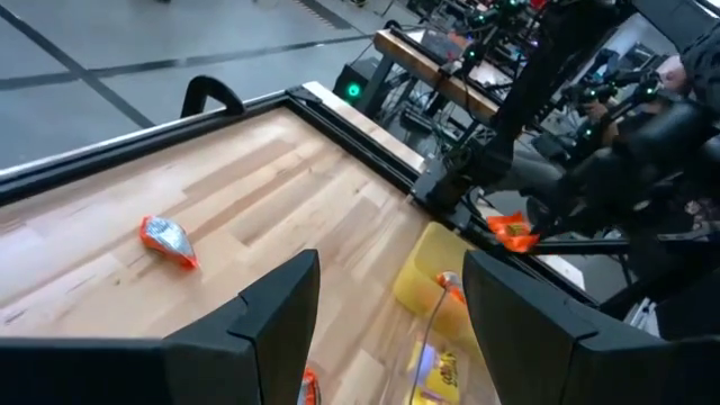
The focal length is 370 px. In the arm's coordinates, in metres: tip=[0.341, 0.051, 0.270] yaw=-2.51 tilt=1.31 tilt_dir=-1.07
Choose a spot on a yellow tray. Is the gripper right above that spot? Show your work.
Yellow tray: at (435, 257)
Where the gripper would land: below the image
Error right in the image ≈ 0.216 m
Error up in the image ≈ 0.303 m
Image right, in the arm's axes = (cos(yaw), sin(yaw)) = (cos(-2.51), sin(-2.51)) = (-0.807, -0.590)
Image up, in the arm's axes = (-sin(yaw), cos(yaw)) = (0.590, -0.807)
Move = error right × image right + error up × image up = 0.216 × (-0.807, -0.590) + 0.303 × (0.590, -0.807) = (0.004, -0.372) m
New position = tip + move = (0.341, 0.051) + (0.004, -0.372) = (0.345, -0.321) m
Distance to move = √(0.004² + (-0.372)²) = 0.372 m
Lined up (within 0.02 m)? 0.372 ≥ 0.02, so no
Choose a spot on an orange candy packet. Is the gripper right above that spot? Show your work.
Orange candy packet: at (163, 236)
Where the gripper would land: below the image
Error right in the image ≈ -0.119 m
Error up in the image ≈ 0.206 m
Image right, in the arm's axes = (cos(yaw), sin(yaw)) = (cos(-2.51), sin(-2.51)) = (-0.807, -0.590)
Image up, in the arm's axes = (-sin(yaw), cos(yaw)) = (0.590, -0.807)
Move = error right × image right + error up × image up = -0.119 × (-0.807, -0.590) + 0.206 × (0.590, -0.807) = (0.218, -0.096) m
New position = tip + move = (0.341, 0.051) + (0.218, -0.096) = (0.559, -0.045) m
Distance to move = √(0.218² + (-0.096)²) = 0.238 m
Lined up (within 0.02 m)? 0.238 ≥ 0.02, so no
